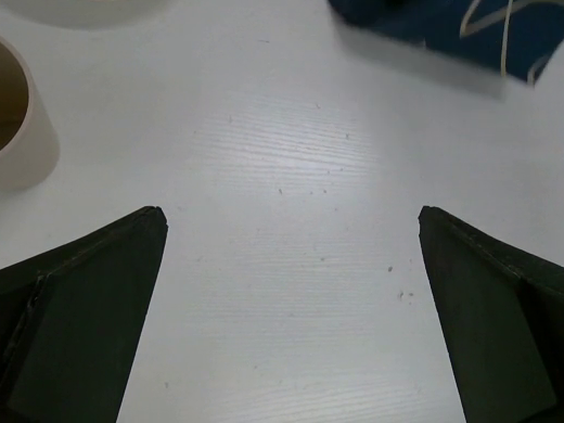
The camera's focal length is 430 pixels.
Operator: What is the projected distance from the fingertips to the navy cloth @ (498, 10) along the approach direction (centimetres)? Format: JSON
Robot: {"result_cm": 30.2}
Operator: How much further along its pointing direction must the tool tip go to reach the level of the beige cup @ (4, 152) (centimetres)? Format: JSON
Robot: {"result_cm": 6.5}
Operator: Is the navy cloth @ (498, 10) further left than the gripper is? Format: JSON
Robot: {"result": false}
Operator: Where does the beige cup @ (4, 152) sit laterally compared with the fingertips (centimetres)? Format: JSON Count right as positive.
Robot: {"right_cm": -15.3}
